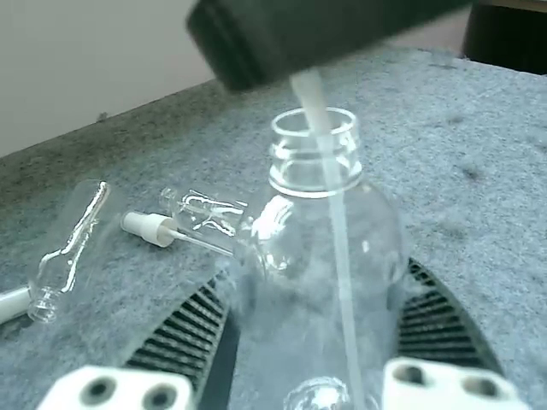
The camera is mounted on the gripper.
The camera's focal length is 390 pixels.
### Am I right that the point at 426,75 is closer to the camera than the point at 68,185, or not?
no

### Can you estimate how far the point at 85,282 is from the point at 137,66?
roughly 299 mm

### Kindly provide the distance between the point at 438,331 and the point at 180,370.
roughly 60 mm

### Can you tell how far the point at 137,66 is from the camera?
roughly 468 mm

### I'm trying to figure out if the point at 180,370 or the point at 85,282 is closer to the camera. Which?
the point at 180,370

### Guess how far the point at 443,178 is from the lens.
roughly 350 mm

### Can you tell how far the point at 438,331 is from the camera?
roughly 92 mm

